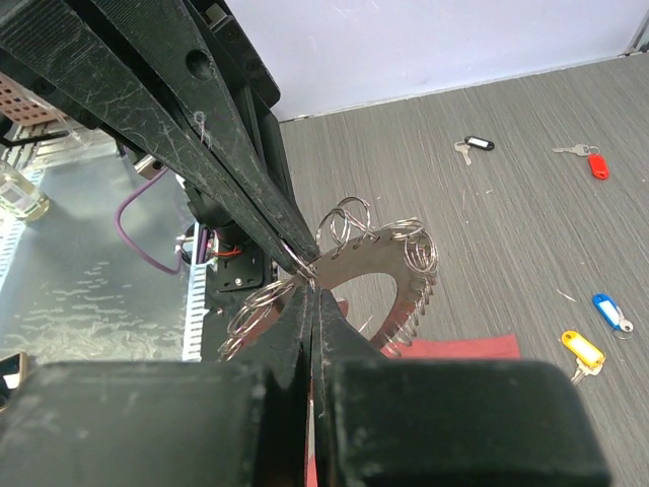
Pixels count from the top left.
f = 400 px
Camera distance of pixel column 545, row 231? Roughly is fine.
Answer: 553 millimeters
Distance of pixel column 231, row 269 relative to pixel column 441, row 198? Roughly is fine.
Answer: 336 millimeters
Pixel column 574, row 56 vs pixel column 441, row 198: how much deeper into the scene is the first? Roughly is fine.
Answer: 154 millimeters
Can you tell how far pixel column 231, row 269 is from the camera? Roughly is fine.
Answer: 593 millimeters
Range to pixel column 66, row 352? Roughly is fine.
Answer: 574 millimeters
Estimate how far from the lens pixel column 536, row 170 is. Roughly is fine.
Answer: 609 millimeters
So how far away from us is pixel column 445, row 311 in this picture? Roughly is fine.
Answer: 517 millimeters
